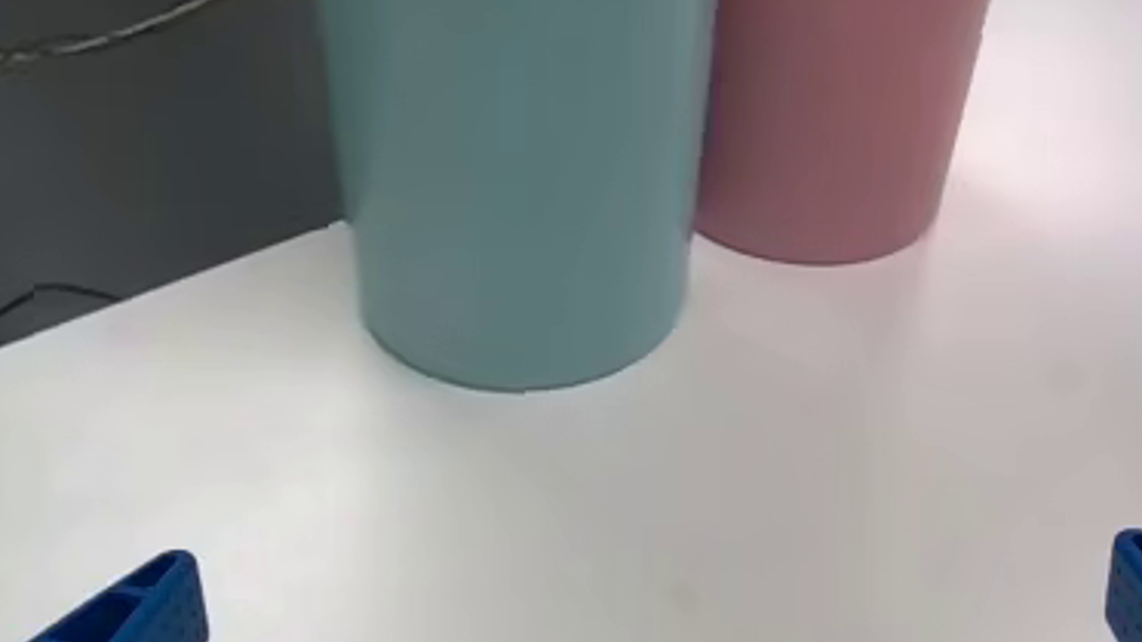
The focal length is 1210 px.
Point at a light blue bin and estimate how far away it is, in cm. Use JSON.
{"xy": [517, 1], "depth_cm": 39.2}
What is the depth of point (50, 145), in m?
2.193
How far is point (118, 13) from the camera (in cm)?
263.5
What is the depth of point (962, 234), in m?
0.608
